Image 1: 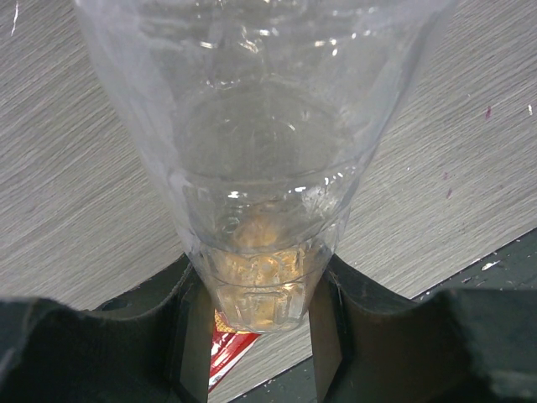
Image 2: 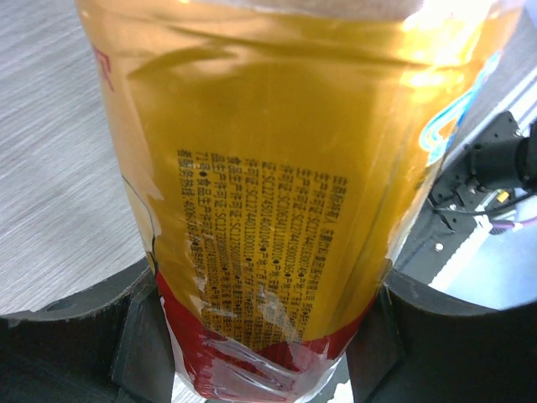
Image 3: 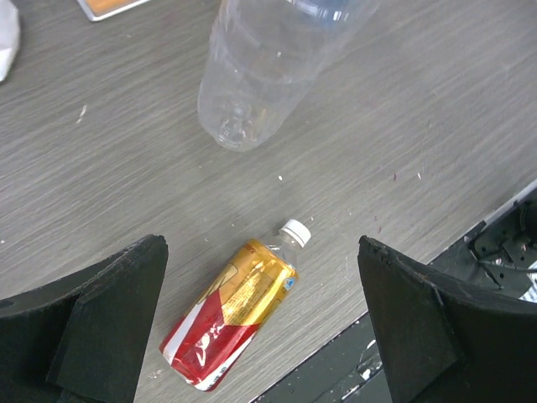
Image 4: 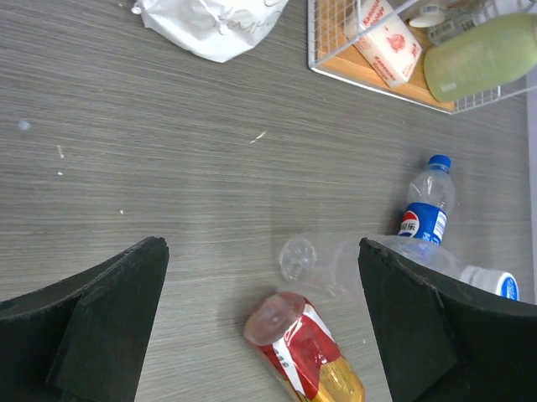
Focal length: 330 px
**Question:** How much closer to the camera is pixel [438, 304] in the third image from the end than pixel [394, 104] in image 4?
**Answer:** 40.7cm

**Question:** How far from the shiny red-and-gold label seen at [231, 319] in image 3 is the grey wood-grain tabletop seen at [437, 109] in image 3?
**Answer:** 38.6cm

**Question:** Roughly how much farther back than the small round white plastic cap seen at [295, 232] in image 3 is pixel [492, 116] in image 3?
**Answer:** 12.1cm

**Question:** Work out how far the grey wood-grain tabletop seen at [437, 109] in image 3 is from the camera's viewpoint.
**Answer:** 45.1cm

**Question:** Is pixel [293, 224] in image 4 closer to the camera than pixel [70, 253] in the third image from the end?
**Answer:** no

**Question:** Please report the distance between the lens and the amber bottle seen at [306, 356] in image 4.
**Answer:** 29.9cm

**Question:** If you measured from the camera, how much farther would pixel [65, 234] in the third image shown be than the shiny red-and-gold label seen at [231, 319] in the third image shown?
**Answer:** 4.6cm

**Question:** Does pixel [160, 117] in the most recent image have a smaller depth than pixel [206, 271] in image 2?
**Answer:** no

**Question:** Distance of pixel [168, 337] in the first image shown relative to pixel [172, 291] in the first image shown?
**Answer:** 1.4cm

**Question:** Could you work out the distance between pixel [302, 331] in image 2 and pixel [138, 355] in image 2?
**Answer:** 4.4cm

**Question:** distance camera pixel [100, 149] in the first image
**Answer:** 27.0cm

